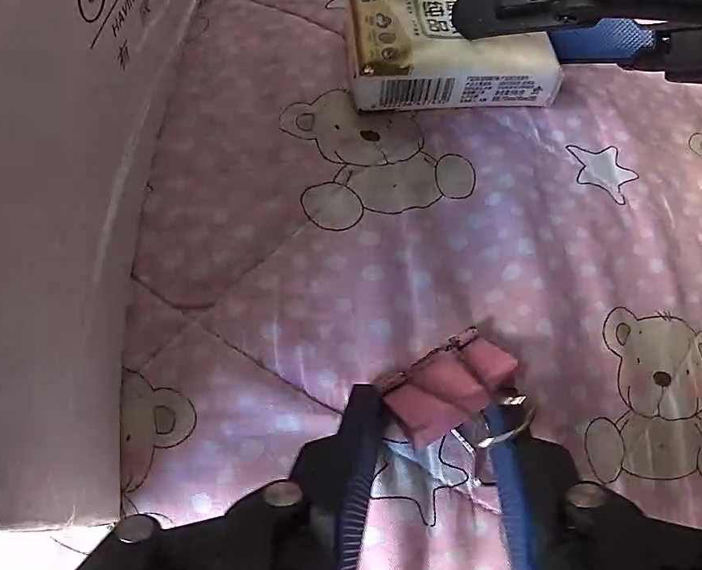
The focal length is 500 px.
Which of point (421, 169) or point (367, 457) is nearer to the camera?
point (367, 457)

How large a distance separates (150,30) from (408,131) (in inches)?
3.66

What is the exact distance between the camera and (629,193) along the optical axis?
0.161 metres

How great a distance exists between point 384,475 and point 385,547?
19mm

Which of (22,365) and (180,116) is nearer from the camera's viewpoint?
(22,365)

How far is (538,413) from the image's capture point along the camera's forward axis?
12.7cm

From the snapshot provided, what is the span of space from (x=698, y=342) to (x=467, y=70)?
4.85 inches

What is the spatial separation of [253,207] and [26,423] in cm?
9.5

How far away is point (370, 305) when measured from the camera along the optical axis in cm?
13.8

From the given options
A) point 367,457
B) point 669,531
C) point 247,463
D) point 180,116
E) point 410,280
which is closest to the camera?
point 669,531

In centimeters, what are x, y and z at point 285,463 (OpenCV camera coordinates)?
(-1.8, 4.5, 12.0)

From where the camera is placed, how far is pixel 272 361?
131mm

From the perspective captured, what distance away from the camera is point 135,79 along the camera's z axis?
0.404ft

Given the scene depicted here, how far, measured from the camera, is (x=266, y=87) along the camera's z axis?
0.556ft

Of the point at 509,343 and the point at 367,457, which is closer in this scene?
the point at 367,457

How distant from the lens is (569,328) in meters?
0.138

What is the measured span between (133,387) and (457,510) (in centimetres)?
9.2

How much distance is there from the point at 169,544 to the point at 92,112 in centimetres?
9.1

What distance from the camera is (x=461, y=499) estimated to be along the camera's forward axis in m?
0.118

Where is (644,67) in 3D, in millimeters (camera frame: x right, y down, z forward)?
(104, -80, 143)

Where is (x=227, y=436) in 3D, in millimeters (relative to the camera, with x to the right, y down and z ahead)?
(-33, 39, 122)

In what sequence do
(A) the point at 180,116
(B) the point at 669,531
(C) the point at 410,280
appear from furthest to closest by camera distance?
(A) the point at 180,116 → (C) the point at 410,280 → (B) the point at 669,531

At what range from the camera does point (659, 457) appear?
12.2cm
